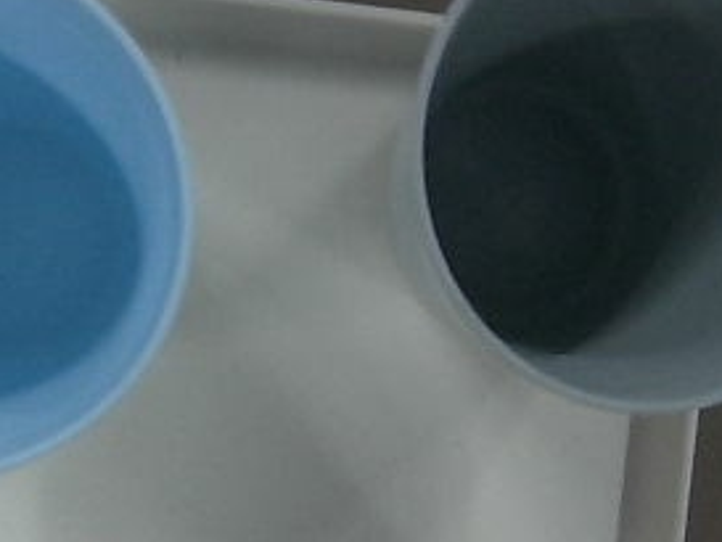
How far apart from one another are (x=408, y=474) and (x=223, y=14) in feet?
0.344

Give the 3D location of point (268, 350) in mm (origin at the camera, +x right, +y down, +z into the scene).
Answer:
(-20, 17, 263)

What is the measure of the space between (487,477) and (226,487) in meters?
0.058

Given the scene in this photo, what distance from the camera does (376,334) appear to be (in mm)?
267

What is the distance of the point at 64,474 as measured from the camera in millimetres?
256

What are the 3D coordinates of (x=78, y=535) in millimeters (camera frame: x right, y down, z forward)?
(-60, 56, 256)

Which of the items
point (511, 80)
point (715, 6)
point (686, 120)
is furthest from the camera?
point (511, 80)

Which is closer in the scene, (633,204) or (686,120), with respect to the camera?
(686,120)

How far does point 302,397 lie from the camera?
0.867ft

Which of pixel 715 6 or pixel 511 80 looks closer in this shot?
pixel 715 6

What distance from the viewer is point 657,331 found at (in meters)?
0.230

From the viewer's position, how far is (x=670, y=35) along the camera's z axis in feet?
0.751

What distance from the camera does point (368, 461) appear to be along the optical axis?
26.6 cm

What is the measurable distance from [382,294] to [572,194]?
0.154ft

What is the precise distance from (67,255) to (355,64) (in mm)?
73

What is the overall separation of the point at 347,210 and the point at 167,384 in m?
0.054

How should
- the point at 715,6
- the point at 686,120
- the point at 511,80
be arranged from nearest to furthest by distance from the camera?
1. the point at 715,6
2. the point at 686,120
3. the point at 511,80

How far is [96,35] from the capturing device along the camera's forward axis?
0.600 feet

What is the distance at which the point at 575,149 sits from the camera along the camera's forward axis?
0.272m

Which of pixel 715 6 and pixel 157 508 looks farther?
pixel 157 508

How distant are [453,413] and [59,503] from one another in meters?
0.087

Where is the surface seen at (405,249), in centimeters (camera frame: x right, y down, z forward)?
(1.0, -0.4, 26.3)

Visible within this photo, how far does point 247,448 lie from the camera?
0.860ft
